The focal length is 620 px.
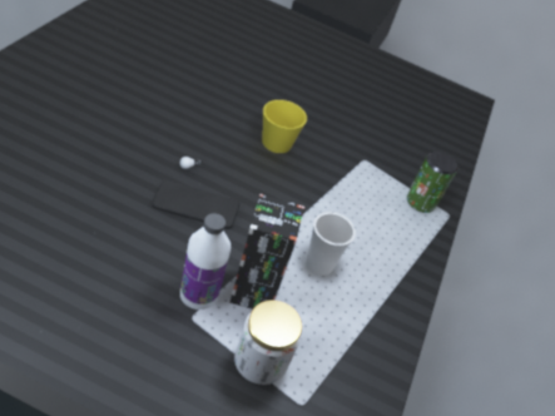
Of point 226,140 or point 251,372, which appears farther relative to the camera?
point 226,140

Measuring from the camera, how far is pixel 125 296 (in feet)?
3.276

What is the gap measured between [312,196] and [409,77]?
0.585 meters

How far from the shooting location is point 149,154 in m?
1.225

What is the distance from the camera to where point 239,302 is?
1020mm

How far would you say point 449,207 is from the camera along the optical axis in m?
1.311

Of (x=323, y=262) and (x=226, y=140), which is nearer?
(x=323, y=262)

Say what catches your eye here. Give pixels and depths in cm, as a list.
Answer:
- cup (325, 251): 104.6 cm
- bottle (206, 263): 92.0 cm
- can (431, 182): 121.2 cm
- jar (268, 342): 86.4 cm

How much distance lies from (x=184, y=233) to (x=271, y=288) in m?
0.218

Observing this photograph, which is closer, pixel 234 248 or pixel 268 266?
pixel 268 266

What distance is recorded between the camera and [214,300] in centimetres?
100.8

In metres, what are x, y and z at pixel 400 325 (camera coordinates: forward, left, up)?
(1.072, -0.215, -0.205)

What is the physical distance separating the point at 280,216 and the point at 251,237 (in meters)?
0.054

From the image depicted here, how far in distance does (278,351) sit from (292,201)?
0.412 metres

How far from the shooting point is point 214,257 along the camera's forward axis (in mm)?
916

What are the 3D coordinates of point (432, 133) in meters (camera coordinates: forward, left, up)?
(1.484, -0.380, 0.182)

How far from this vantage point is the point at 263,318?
889 millimetres

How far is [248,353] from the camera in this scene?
0.895m
